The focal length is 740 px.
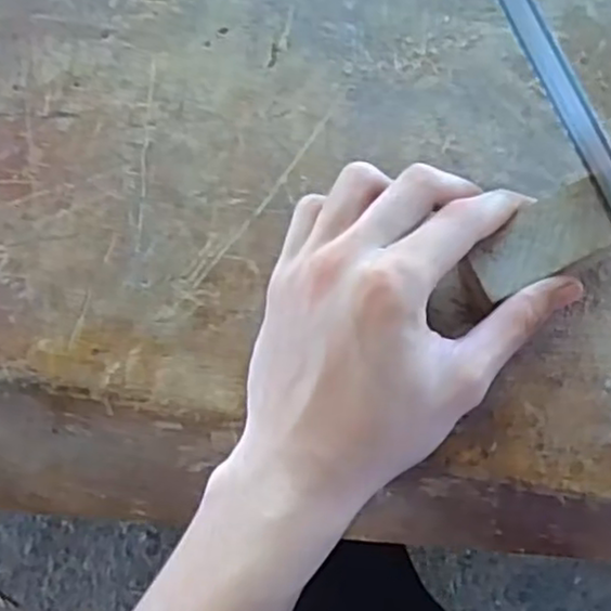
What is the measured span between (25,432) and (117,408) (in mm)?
51

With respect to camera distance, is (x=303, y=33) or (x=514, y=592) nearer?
(x=303, y=33)

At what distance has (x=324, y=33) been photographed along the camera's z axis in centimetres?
35.7

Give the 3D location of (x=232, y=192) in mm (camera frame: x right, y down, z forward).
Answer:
(-30, -48, 348)

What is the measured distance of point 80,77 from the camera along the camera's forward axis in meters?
0.370

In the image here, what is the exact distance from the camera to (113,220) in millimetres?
354

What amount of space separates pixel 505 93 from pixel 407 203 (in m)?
0.094

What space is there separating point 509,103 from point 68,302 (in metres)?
0.215

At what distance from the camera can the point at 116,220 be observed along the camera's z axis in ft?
1.158

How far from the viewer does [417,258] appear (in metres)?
0.263

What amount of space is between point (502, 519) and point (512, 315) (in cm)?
9.7

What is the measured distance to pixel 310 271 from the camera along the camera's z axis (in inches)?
10.86

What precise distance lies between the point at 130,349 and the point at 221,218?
0.071 meters

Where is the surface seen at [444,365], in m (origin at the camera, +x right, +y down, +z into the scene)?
(0.053, 0.023, 0.268)

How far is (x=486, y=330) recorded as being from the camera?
277mm

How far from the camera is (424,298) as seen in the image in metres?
0.263

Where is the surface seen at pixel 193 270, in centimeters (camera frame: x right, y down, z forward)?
(-4.7, -1.3, 34.3)

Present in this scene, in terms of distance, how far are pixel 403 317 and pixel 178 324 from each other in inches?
4.72

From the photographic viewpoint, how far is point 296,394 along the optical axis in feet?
0.905
